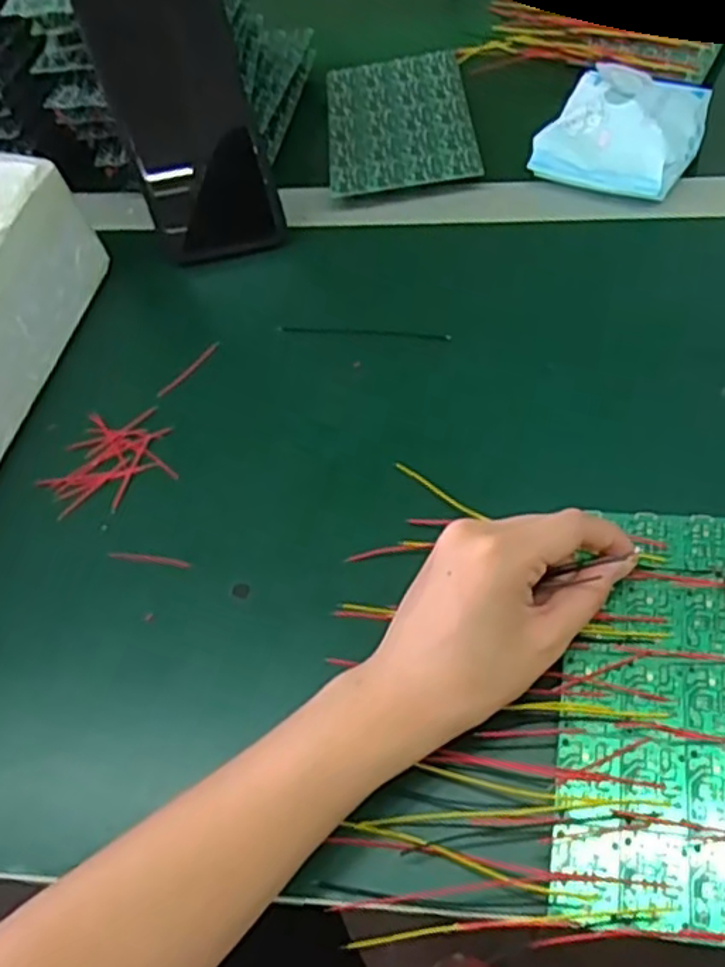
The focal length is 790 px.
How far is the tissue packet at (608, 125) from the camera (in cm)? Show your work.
Endpoints: (541, 129), (689, 165)
True size ≈ 10.1 cm
Apparent size = √((689 - 541)² + (165 - 129)²) = 152 px
Depth = focal length × true size / apparent size = 790 × 10.1 / 152 = 52.5 cm
